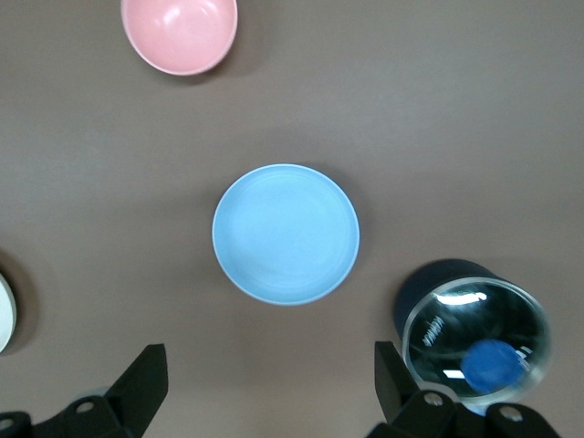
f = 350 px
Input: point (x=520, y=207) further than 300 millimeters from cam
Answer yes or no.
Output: yes
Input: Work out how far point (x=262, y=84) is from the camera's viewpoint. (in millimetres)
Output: 462
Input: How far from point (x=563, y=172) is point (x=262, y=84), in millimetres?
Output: 405
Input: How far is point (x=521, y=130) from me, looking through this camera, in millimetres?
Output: 443
